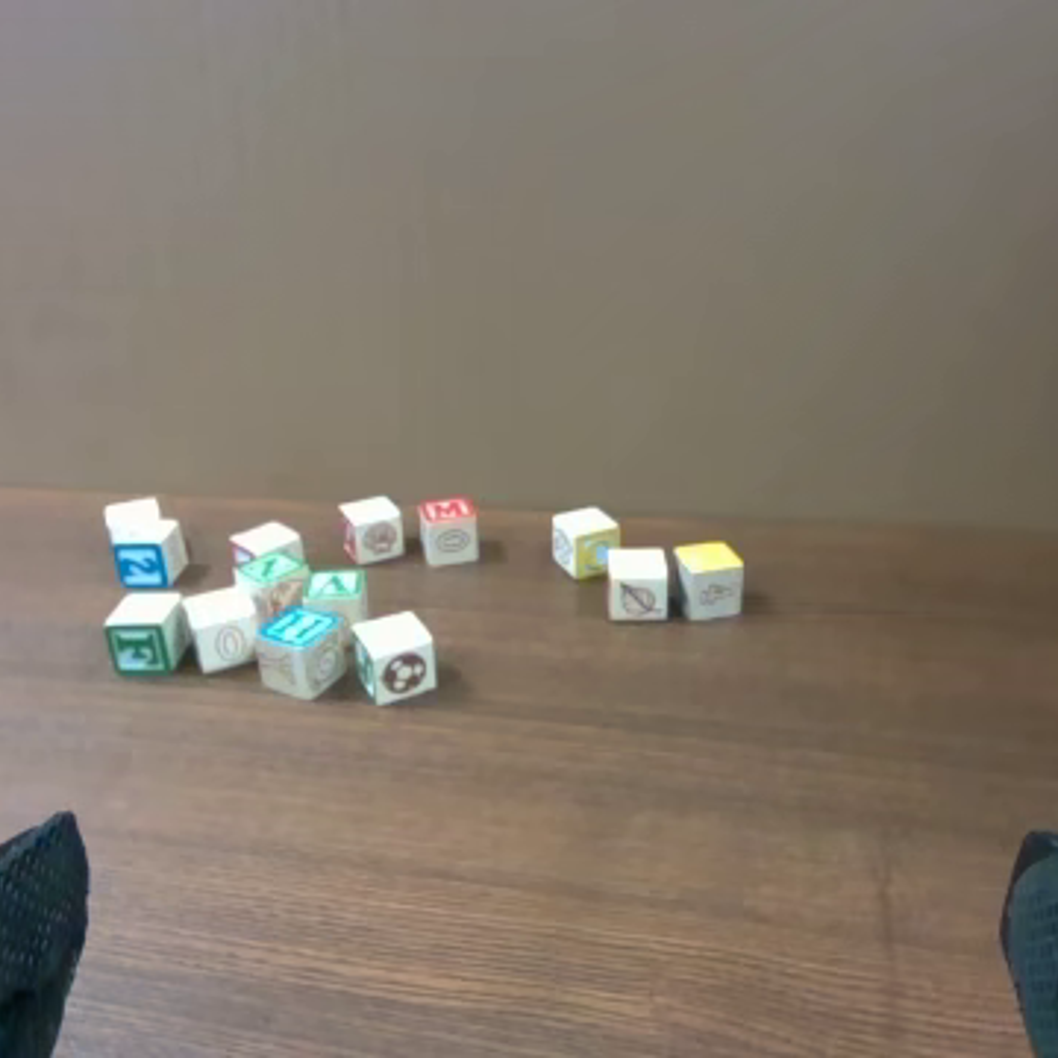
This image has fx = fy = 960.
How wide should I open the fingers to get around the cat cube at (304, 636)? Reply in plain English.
The cat cube at (304, 636) measures 4.1cm across.
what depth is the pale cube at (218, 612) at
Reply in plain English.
The pale cube at (218, 612) lies at roughly 46.7cm from the camera.
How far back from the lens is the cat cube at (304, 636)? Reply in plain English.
The range from the camera to the cat cube at (304, 636) is 44.7cm.
